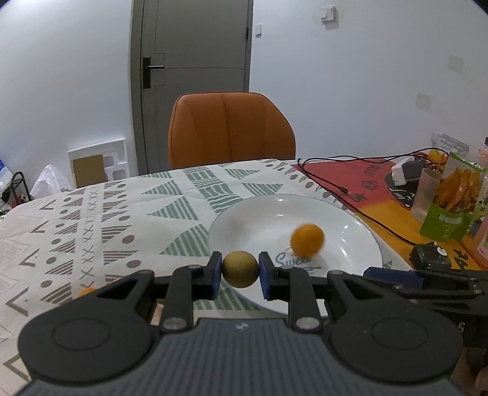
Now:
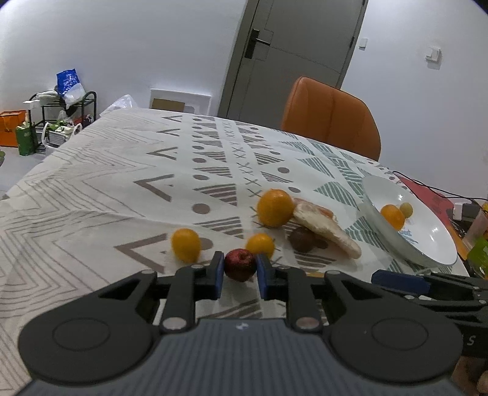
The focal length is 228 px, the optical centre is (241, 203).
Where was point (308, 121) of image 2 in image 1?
[200, 141]
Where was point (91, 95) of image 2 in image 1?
[19, 175]
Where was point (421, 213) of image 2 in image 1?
[327, 219]
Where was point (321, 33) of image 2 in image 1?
[213, 36]
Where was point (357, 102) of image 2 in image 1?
[253, 97]
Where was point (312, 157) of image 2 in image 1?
[176, 200]
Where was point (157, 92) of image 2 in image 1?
[74, 153]
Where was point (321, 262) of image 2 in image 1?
hidden
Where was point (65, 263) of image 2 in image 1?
out of view
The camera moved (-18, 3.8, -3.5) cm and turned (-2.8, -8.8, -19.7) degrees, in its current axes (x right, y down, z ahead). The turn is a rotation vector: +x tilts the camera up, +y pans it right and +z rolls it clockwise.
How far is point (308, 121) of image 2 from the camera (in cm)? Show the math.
Same point in image 1: (200, 141)
Lens distortion: too large to triangulate
Estimated depth ≈ 73.1 cm
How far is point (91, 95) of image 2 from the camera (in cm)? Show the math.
Same point in image 1: (19, 175)
Lens distortion: too large to triangulate
Estimated depth ≈ 133.6 cm
